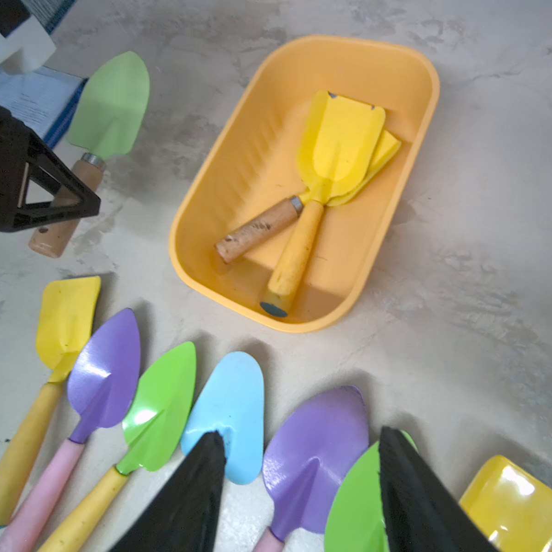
Q1. Sorting the image centre and the light green shovel located at <112, 106> by x ascending, which comes first, the object or the centre?
A1. The object

Q2. Sweeping your eyes right to left across the picture, which one do you see second, the yellow shovel located at <345, 123> or the light green shovel located at <112, 106>?
A2. The light green shovel

